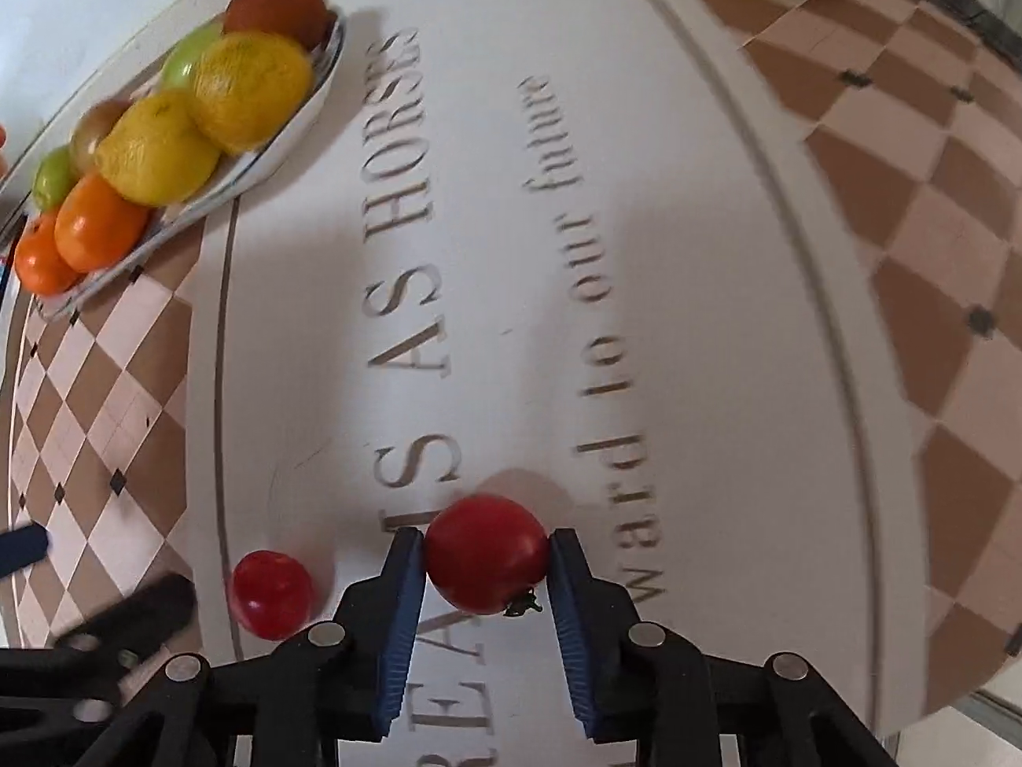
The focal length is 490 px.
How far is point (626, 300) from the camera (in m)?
0.143
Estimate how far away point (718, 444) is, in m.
0.129
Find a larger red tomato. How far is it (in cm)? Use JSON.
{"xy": [485, 549], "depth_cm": 11.4}
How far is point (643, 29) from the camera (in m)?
0.160
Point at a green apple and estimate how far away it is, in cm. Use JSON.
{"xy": [179, 66], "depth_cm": 17.2}
